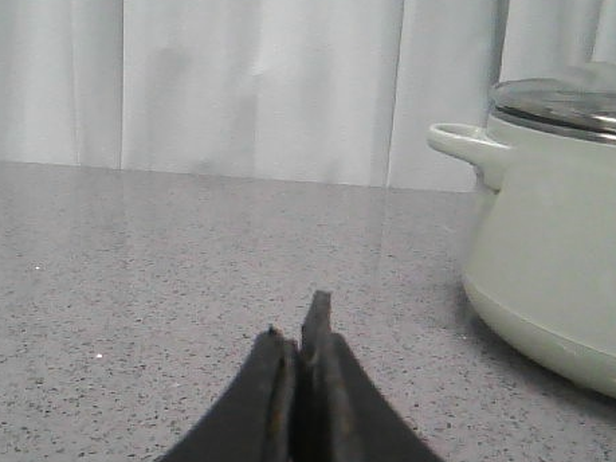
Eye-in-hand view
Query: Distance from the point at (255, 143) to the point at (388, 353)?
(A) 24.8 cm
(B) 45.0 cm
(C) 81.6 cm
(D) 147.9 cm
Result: (B)
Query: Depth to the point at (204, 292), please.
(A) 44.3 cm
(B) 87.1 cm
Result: (A)
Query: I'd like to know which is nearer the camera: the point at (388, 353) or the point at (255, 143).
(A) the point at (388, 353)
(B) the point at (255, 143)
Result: (A)
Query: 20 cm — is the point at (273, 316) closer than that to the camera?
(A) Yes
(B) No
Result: (B)
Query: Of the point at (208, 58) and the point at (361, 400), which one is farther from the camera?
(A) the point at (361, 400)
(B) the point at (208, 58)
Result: (B)
